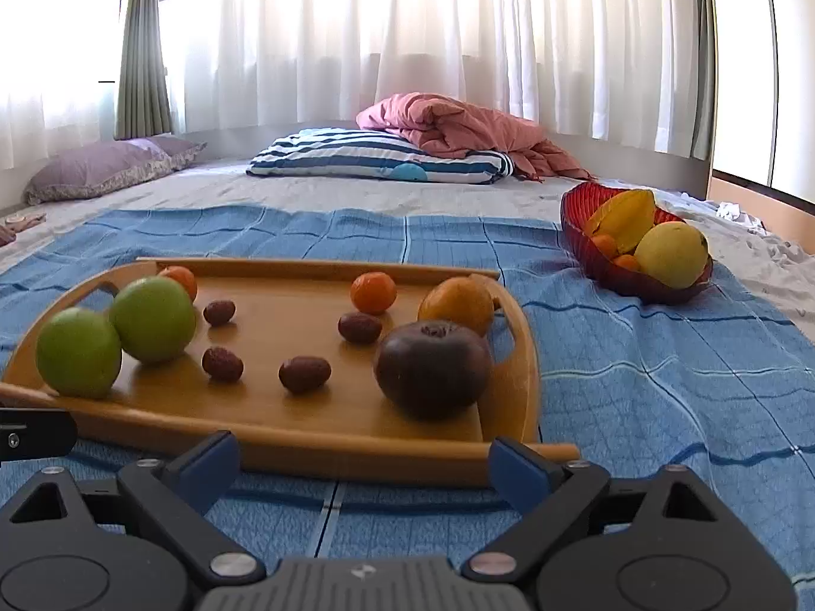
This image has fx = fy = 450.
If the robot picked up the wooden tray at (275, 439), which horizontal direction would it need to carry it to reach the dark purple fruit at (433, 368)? right
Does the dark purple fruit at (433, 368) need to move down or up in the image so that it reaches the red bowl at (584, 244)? up
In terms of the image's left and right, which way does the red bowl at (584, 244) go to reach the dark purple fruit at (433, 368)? left
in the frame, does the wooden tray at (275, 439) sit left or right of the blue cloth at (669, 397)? left
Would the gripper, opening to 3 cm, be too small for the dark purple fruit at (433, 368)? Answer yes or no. yes
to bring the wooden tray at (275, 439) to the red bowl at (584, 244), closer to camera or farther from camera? farther
